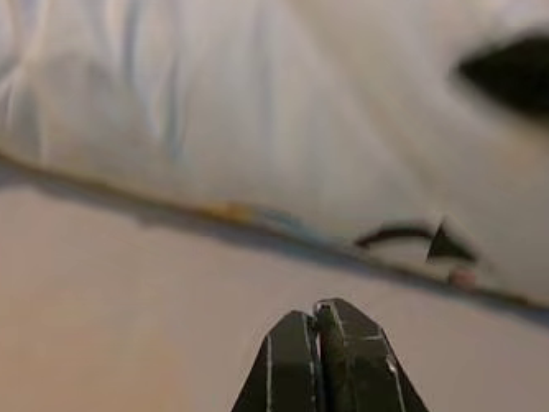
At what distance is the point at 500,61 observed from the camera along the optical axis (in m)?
0.224

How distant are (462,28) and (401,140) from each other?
0.043m

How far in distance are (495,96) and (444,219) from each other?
0.159 feet

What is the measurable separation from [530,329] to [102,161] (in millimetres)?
190

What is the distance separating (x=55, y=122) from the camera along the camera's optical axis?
0.897ft

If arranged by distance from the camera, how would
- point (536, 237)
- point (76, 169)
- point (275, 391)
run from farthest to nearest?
point (76, 169), point (536, 237), point (275, 391)

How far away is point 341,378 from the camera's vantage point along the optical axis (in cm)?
8.1

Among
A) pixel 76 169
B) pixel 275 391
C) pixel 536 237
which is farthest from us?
pixel 76 169

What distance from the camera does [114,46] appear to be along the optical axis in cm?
25.6

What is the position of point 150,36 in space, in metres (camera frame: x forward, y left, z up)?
(0.256, 0.047, 0.063)

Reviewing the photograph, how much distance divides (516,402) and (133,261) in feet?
0.566

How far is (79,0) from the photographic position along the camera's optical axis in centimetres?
25.9

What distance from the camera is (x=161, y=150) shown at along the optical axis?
0.269m

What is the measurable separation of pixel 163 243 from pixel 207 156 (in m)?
0.057

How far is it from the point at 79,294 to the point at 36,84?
9.0 centimetres

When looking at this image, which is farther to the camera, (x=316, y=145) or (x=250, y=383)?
(x=316, y=145)

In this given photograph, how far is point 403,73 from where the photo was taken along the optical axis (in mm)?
244

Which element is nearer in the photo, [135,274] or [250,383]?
[250,383]

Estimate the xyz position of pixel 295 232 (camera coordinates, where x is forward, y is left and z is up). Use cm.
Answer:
(28.2, -0.8, -1.2)

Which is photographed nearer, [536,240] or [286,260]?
[536,240]

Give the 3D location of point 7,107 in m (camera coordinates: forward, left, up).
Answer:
(0.276, 0.109, 0.040)

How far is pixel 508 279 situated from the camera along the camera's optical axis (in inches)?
10.22

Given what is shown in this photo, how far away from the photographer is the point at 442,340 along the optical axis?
274 millimetres
